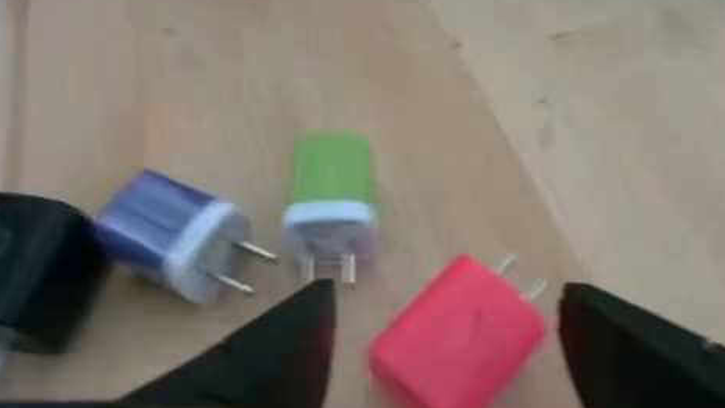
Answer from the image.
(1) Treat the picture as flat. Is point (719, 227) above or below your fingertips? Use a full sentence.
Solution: Point (719, 227) appears above the fingertips in the picture.
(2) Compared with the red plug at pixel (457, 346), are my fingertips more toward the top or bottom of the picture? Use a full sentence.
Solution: The fingertips are closer to the top edge than the red plug at pixel (457, 346).
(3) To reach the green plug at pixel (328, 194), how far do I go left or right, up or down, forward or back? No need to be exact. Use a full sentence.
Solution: Along the gripper's own axes, the green plug at pixel (328, 194) is offset from the fingertips by 3 centimeters left, 1 centimeter up and 5 centimeters forward.
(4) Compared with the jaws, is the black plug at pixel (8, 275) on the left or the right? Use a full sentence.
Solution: To center on the black plug at pixel (8, 275), the arm must translate left.
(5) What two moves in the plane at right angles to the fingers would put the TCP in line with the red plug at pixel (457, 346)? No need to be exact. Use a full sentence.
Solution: Aligning the claw with the red plug at pixel (457, 346) in the tool frame takes 0 centimeters right and 2 centimeters down.
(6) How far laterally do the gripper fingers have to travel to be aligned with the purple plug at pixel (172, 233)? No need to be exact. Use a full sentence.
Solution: Taken left-right from the claw, the purple plug at pixel (172, 233) is located 8 centimeters left.
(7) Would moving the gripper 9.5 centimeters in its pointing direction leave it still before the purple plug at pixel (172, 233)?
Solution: no
